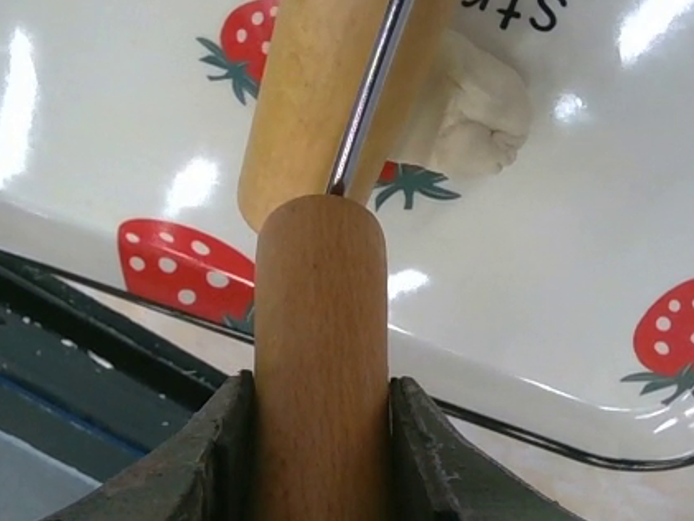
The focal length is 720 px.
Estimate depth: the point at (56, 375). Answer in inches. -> 15.1
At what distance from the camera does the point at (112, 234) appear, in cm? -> 29.9
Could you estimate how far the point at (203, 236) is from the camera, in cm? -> 28.8
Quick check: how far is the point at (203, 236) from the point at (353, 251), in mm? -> 154
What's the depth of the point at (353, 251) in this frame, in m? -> 0.146
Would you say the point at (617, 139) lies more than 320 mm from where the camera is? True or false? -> false
